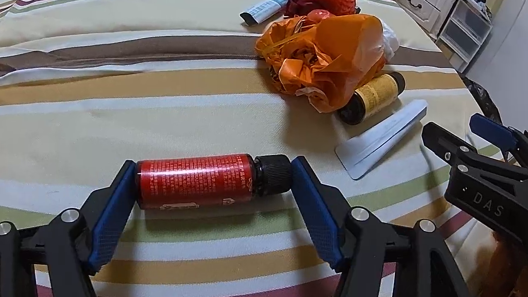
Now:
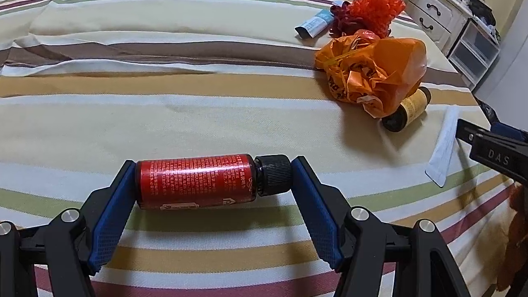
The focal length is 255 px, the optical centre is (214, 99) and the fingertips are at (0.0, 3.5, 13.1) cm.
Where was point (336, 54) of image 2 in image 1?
[275, 39]
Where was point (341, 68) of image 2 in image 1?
[283, 56]
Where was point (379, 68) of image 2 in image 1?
[322, 53]
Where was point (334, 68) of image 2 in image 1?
[273, 56]
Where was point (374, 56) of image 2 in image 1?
[317, 39]
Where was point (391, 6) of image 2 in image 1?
out of view
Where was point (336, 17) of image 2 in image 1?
out of view
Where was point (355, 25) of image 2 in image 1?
[310, 5]
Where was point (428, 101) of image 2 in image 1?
[401, 87]
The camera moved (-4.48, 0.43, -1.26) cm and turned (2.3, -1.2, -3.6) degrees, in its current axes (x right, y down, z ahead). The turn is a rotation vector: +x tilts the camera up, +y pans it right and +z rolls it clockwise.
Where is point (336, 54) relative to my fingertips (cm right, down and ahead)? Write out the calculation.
Same point in image 1: (275, 39)
Lens distortion: too large to triangulate
Depth ≈ 17.3 cm
Right of the camera ≈ 9.1 cm
Down from the camera ≈ -3.4 cm
From the fingertips = (right, down, depth) − fingertips = (9.1, -3.4, 17.3) − (0.0, 3.5, 13.1) = (9.1, -6.9, 4.2) cm
Between the fingers? no
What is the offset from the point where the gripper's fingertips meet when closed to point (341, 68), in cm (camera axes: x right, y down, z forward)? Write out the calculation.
Same point in image 1: (283, 56)
Lens distortion: too large to triangulate
Depth ≈ 16.9 cm
Right of the camera ≈ 9.3 cm
Down from the camera ≈ -2.2 cm
From the fingertips = (right, down, depth) − fingertips = (9.3, -2.2, 16.9) − (0.0, 3.5, 13.1) = (9.3, -5.7, 3.8) cm
Between the fingers? no
